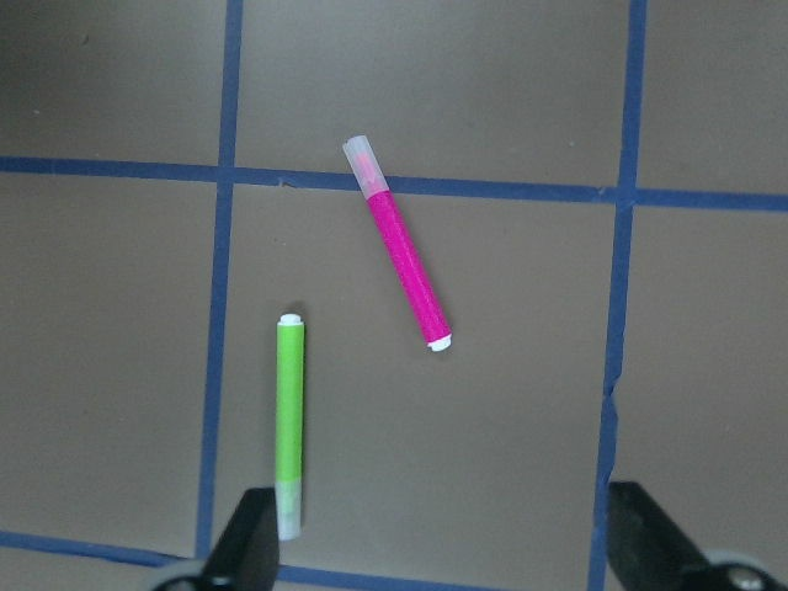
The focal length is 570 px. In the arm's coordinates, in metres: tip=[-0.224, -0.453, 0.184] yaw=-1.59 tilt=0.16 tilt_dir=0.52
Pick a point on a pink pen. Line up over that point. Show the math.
Pink pen: pixel (414, 280)
Where the gripper would land: (442, 398)
Gap right in the picture ≈ -0.014 m
Gap up in the picture ≈ 0.072 m
Picture right, in the arm's axes = (cos(yaw), sin(yaw)) = (cos(-1.59), sin(-1.59)) = (-0.019, -1.000)
Picture up, in the arm's axes = (-sin(yaw), cos(yaw)) = (1.000, -0.019)
Move = gap right × picture right + gap up × picture up = -0.014 × (-0.019, -1.000) + 0.072 × (1.000, -0.019) = (0.072, 0.013) m
Target = tip + move = (-0.224, -0.453) + (0.072, 0.013) = (-0.152, -0.440) m
Length of the move = √(0.072² + 0.013²) = 0.073 m
Lined up before moving (within 0.02 m)? 0.073 ≥ 0.02, so no
